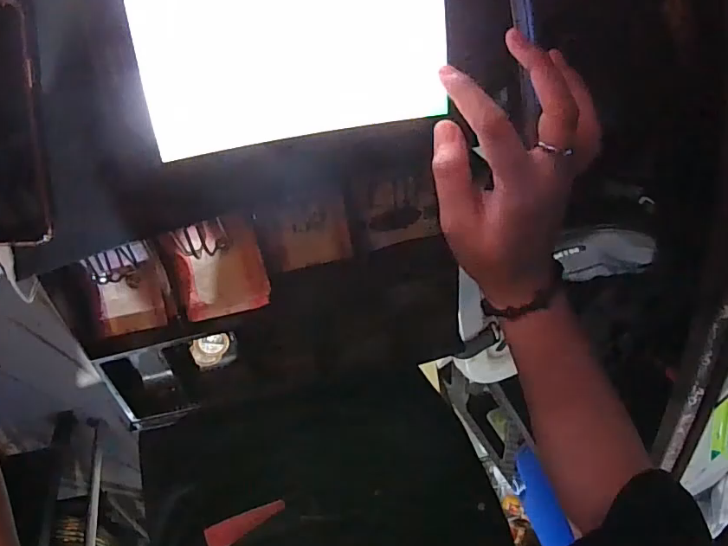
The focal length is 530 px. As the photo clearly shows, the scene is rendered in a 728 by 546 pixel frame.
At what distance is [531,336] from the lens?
319 millimetres

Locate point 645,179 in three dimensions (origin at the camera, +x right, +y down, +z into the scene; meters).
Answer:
(0.345, -0.112, 0.575)

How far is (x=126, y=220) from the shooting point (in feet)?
0.971

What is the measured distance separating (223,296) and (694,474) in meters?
0.471

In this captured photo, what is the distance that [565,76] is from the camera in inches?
9.89

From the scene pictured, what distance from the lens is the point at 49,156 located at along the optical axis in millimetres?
255

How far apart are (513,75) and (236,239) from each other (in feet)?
0.772

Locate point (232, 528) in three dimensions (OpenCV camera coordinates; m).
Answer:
(-0.097, 0.196, 0.365)

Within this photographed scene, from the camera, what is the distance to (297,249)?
41.4 centimetres

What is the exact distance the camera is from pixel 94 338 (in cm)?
39.7

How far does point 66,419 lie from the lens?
1270 mm

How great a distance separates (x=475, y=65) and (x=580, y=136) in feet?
0.235

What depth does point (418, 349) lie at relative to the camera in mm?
464

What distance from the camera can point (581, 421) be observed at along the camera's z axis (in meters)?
0.313

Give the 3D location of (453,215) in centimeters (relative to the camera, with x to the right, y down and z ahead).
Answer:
(4.9, -3.1, 28.5)
